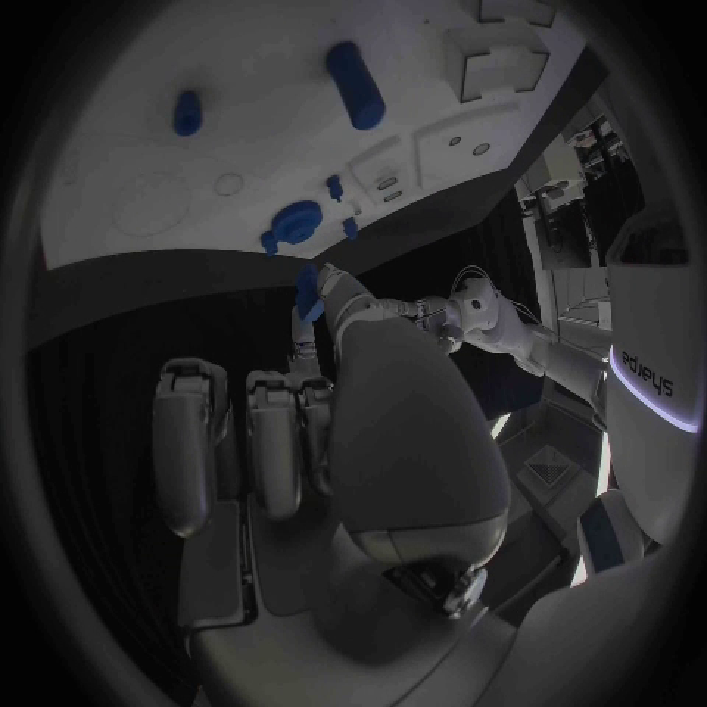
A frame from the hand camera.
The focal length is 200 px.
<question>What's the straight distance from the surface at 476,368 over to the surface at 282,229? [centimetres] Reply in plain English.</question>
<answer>141.0 centimeters</answer>
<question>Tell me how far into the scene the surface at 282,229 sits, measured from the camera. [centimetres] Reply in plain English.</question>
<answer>It's about 20.1 centimeters away.</answer>
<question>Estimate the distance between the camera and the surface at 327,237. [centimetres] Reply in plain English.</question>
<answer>Roughly 31.6 centimeters.</answer>
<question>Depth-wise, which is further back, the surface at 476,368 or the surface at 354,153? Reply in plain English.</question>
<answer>The surface at 476,368 sits farther back.</answer>
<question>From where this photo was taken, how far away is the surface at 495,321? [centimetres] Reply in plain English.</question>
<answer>Somewhere near 32.5 centimeters.</answer>
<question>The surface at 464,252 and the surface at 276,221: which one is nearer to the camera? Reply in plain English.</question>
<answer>The surface at 276,221 sits closer.</answer>
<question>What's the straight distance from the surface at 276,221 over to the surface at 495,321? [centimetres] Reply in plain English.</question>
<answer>Around 39.9 centimeters, point to point.</answer>
